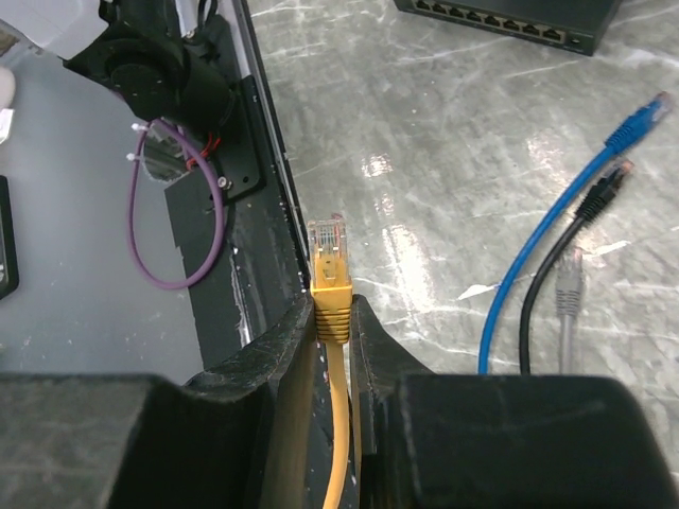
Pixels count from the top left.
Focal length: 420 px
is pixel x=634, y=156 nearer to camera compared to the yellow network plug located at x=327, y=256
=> No
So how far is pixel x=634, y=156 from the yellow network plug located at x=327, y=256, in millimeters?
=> 237 mm
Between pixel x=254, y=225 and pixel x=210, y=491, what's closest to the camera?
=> Pixel x=210, y=491
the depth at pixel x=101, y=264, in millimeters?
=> 452 mm
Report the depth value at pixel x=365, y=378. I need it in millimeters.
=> 77 mm
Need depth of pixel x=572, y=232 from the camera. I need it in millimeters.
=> 261 mm
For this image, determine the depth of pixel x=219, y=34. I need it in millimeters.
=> 421 mm
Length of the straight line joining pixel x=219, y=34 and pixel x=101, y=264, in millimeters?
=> 274 mm
